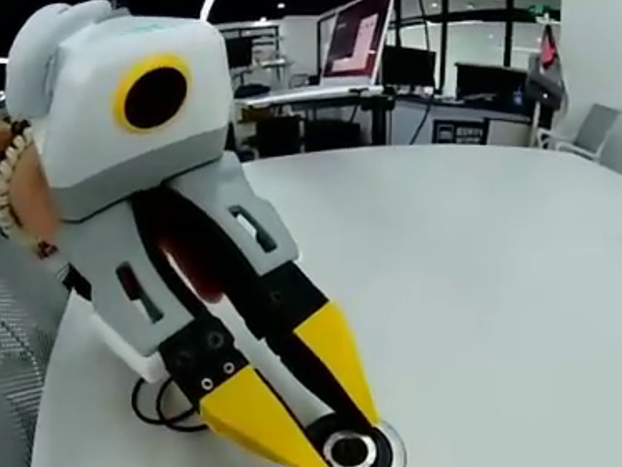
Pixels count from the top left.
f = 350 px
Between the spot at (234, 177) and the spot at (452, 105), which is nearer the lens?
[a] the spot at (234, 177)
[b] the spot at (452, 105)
[a]
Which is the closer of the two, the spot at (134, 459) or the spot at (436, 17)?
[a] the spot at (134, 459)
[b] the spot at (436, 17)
[a]
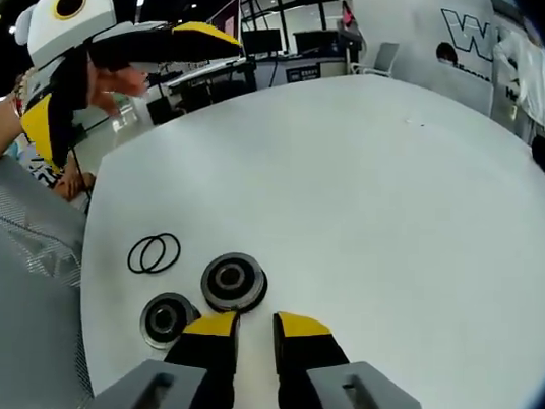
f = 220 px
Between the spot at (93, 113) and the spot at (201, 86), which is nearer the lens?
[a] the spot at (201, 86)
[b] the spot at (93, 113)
[a]
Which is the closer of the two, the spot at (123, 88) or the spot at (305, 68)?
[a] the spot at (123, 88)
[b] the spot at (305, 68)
[a]
